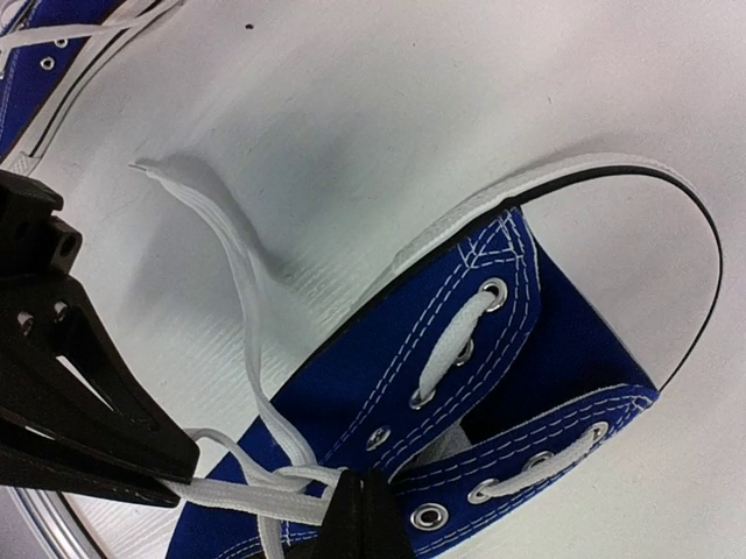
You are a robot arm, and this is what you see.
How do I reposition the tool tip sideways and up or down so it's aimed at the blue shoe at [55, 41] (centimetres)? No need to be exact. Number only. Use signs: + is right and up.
-17, 14
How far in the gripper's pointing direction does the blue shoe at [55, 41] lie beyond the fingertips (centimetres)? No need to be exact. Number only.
13
